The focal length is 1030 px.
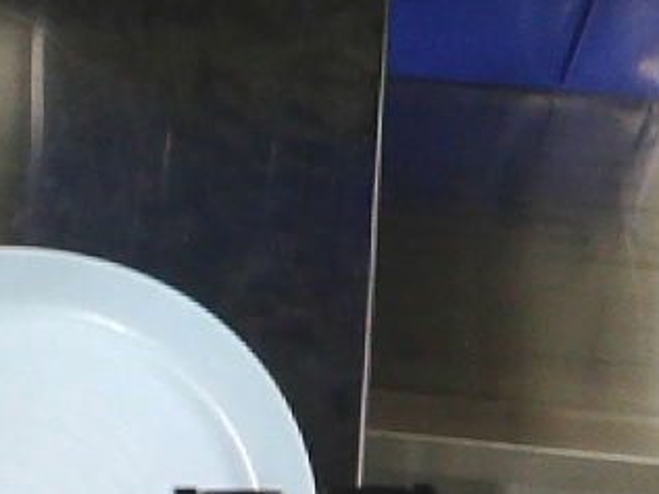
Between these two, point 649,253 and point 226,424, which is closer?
point 226,424

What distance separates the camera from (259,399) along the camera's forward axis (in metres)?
0.294

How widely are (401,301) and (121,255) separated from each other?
561mm

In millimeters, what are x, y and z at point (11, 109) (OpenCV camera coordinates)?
(-119, -51, 390)

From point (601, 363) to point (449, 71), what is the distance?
36.6 cm

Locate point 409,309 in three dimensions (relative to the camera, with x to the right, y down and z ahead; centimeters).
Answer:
(6.9, 5.4, 88.7)

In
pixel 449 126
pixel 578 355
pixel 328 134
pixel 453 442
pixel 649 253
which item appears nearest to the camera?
pixel 328 134

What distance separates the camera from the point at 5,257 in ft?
1.034

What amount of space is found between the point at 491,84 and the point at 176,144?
0.753 m

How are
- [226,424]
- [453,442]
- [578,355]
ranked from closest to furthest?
[226,424] < [453,442] < [578,355]

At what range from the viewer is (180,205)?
1.198ft

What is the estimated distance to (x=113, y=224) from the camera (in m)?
0.357

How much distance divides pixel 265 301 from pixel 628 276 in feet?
2.146

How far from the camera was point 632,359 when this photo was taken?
34.03 inches

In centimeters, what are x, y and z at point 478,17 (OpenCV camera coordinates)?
(14.5, -22.1, 102.2)

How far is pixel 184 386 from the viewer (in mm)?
307

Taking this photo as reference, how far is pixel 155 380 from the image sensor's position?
0.309 metres

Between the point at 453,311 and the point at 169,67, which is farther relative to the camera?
the point at 453,311

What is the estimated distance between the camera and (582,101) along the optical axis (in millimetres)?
1091

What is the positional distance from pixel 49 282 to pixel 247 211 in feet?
0.257

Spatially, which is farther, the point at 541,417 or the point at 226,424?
the point at 541,417

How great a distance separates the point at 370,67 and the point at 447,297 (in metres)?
0.495

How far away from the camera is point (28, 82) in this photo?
1.314 ft
